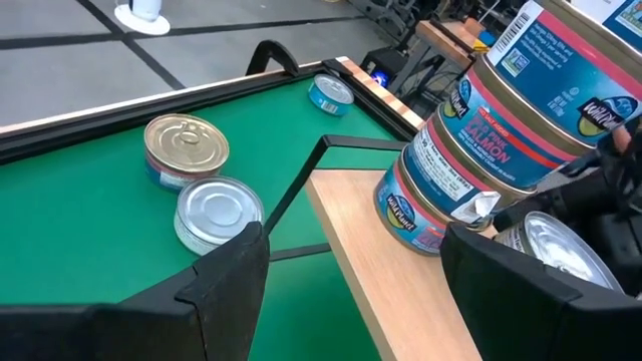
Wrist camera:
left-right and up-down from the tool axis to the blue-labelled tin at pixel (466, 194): 8 centimetres to the right, 2 centimetres down
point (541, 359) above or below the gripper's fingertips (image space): below
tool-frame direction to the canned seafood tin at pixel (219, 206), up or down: down
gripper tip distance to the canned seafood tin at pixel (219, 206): 25 centimetres
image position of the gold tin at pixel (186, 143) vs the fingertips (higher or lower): higher
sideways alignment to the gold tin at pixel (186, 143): 16 centimetres to the left
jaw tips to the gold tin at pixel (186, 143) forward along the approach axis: 25 centimetres
